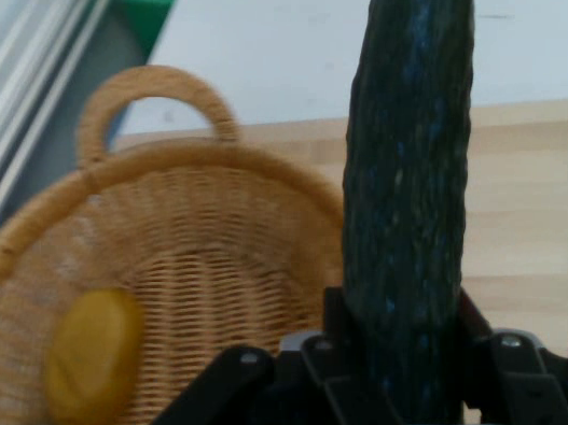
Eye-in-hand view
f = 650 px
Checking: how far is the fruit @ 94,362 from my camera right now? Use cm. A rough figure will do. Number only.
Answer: 37
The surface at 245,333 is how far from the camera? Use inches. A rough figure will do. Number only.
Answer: 17
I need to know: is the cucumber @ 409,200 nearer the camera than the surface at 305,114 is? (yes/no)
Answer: yes
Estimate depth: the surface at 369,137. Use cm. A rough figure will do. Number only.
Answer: 15
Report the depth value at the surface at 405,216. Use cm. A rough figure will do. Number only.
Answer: 15
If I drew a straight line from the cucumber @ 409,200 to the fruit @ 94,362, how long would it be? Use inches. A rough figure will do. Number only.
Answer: 11
